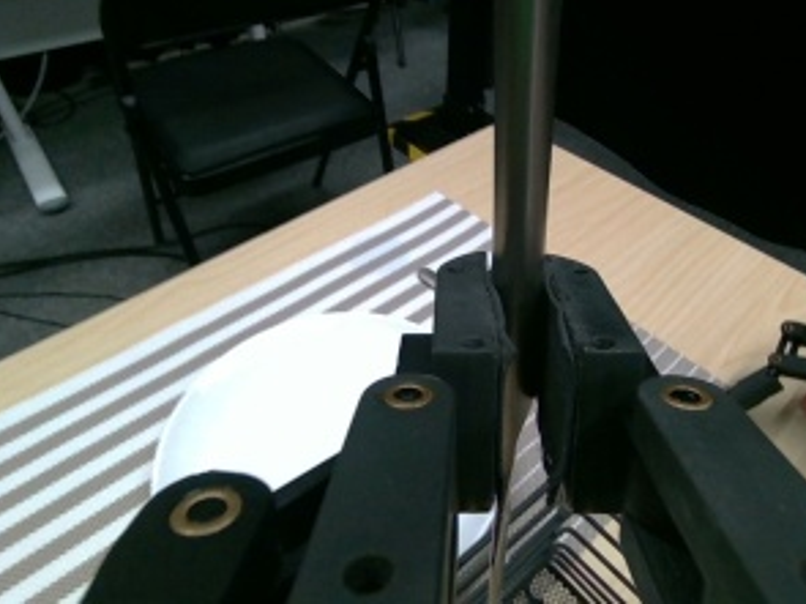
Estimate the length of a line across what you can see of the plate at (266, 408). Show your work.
True size ≈ 17.8 cm
Edges: (152, 480), (412, 324)
Size in pixels = sqrt((412 - 152)^2 + (480 - 324)^2) = 303 px
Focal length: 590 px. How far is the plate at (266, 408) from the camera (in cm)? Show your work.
Depth = focal length * true size / size in pixels = 590 * 17.8 / 303 = 34.7 cm
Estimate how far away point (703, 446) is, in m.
0.062
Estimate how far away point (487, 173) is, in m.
0.577
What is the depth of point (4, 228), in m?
1.426
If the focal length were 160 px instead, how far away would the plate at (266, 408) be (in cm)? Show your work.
Depth = focal length * true size / size in pixels = 160 * 17.8 / 303 = 9.4 cm
